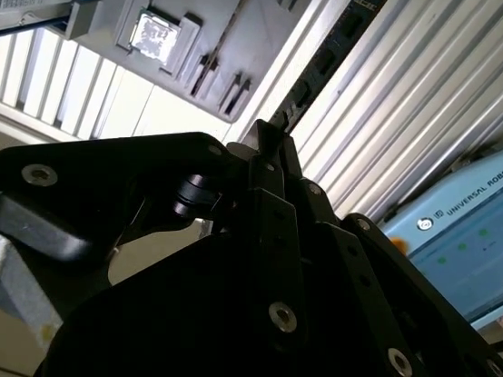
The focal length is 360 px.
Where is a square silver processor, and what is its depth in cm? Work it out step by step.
Pixel: (155, 35)
Endpoints: (136, 28), (173, 46)
Size in pixels = sqrt((173 - 136)^2 + (46 - 28)^2) = 41 px
True size ≈ 3.5 cm
Distance from the camera = focal length * true size / size in pixels = 360 * 3.5 / 41 = 30.7 cm
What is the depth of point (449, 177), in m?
0.360
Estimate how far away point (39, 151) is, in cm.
7.7
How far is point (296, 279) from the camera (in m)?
0.073
